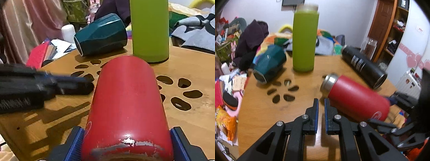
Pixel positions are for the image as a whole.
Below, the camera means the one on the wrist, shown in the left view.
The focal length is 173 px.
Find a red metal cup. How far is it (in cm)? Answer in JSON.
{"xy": [126, 115], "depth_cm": 10.1}
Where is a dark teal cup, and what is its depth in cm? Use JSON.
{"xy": [101, 37], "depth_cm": 30.3}
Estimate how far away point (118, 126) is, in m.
0.10
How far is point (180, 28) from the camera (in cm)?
53.5
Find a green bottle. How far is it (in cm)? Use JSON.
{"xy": [149, 9], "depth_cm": 23.9}
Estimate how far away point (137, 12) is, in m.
0.25
